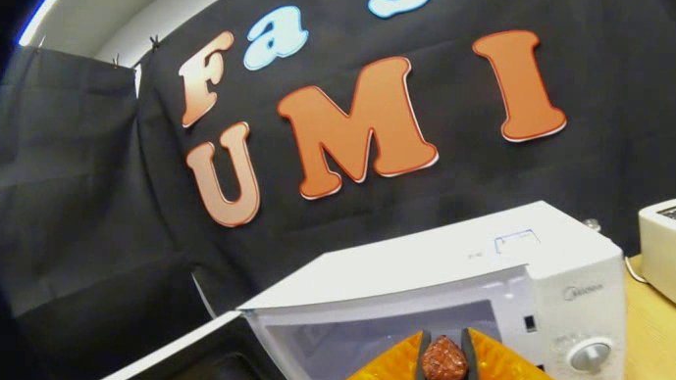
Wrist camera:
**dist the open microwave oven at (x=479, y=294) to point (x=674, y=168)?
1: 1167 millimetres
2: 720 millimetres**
2: 720 millimetres

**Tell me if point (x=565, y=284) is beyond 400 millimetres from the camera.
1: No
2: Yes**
1: No

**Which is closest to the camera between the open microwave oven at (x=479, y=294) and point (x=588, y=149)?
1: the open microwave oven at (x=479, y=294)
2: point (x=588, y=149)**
1: the open microwave oven at (x=479, y=294)

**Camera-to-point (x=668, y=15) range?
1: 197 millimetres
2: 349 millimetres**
2: 349 millimetres

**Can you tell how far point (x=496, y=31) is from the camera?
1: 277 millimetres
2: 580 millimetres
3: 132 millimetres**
2: 580 millimetres

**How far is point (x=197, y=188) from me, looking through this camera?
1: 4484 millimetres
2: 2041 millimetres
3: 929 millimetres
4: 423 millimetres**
3: 929 millimetres

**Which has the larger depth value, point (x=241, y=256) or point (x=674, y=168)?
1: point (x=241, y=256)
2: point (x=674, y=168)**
1: point (x=241, y=256)

